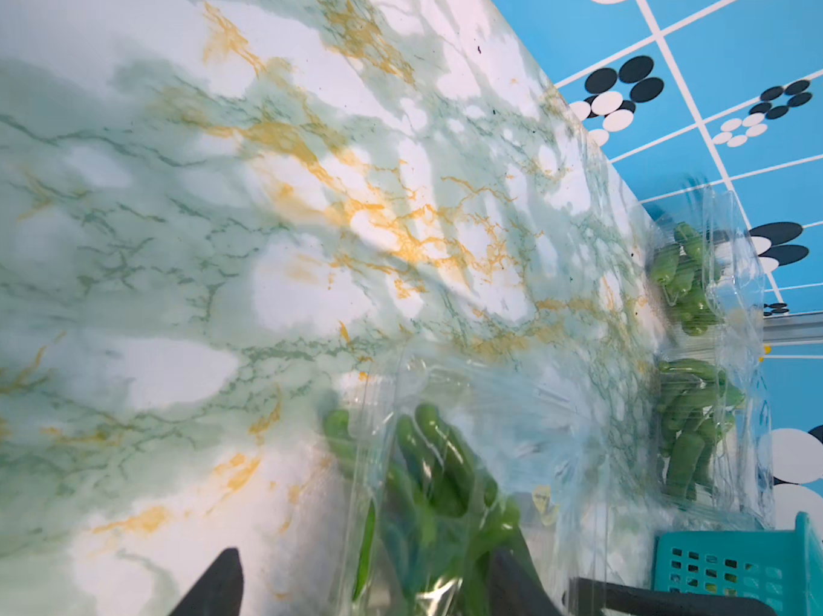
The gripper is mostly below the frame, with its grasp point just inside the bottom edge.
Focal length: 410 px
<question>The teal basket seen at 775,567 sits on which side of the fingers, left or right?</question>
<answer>My answer: right.</answer>
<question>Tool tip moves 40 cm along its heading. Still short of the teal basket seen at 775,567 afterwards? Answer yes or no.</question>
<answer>No</answer>
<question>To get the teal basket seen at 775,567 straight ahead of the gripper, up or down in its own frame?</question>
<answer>The gripper should go down.</answer>
